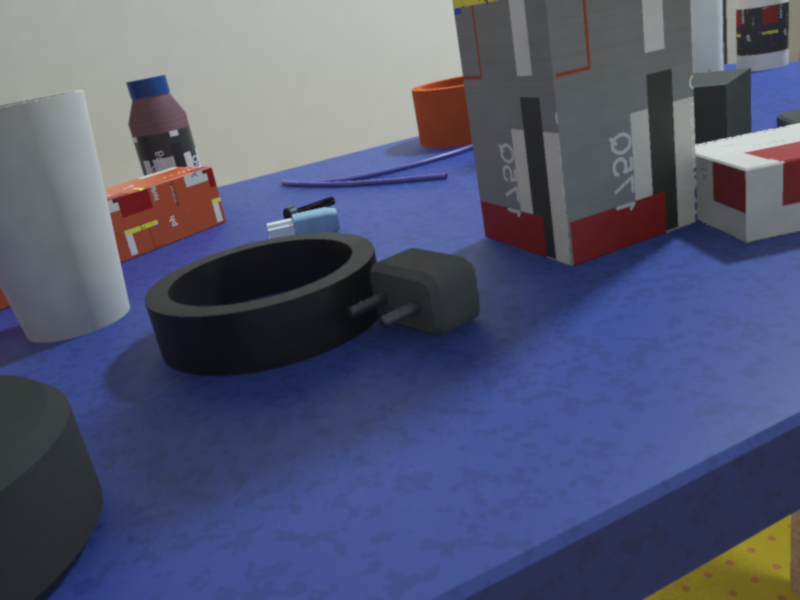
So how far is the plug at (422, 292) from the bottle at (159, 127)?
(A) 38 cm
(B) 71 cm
(A) 38 cm
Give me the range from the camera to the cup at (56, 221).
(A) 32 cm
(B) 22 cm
(A) 32 cm
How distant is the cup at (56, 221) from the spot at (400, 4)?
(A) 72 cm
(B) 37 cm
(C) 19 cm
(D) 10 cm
(A) 72 cm
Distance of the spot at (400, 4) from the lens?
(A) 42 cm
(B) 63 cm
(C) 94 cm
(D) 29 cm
(C) 94 cm
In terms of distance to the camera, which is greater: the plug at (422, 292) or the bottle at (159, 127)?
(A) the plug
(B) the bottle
(B) the bottle
